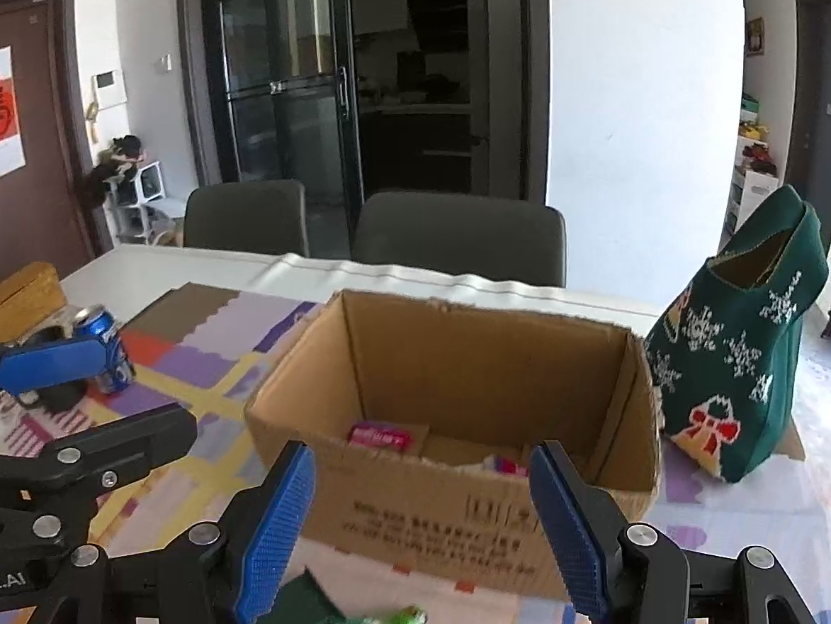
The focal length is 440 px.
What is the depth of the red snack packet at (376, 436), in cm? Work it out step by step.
Real span ≈ 5.5 cm
Edge pixels: (351, 430), (410, 444)
Span in pixels = √((410 − 351)² + (444 − 430)²) = 61 px
Distance from the camera = focal length × real span ÷ span in pixels = 440 × 5.5 ÷ 61 = 39.7 cm
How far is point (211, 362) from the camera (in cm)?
52.6
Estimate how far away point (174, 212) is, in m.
1.76
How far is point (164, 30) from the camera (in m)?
1.40
